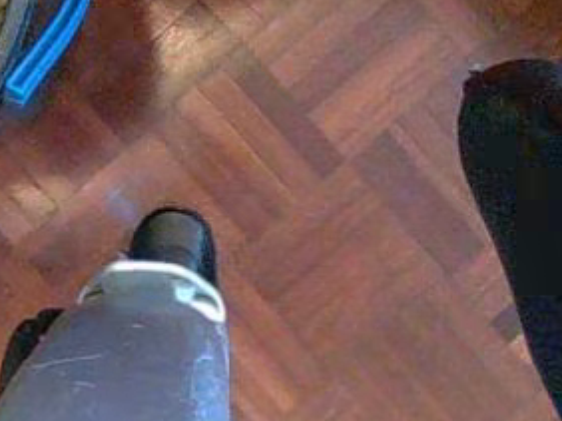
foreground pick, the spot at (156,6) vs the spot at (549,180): the spot at (549,180)
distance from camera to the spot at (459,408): 25.8 in
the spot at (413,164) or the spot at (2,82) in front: the spot at (2,82)
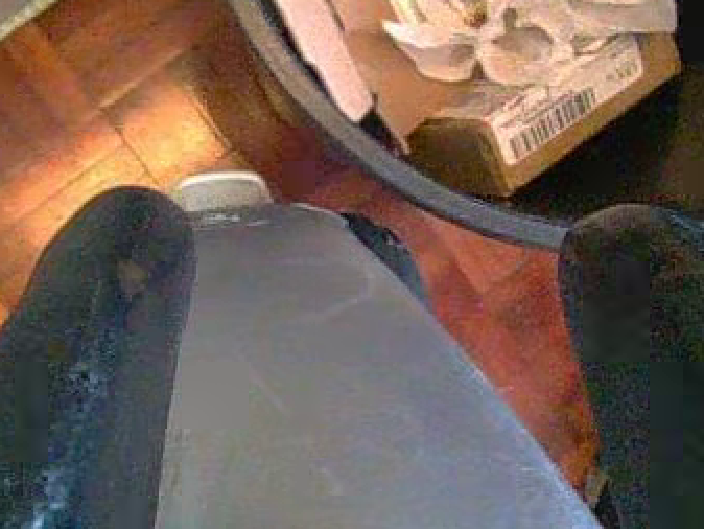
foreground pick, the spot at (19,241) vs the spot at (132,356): the spot at (132,356)
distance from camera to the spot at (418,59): 15.8 in
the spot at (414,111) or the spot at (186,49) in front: the spot at (414,111)
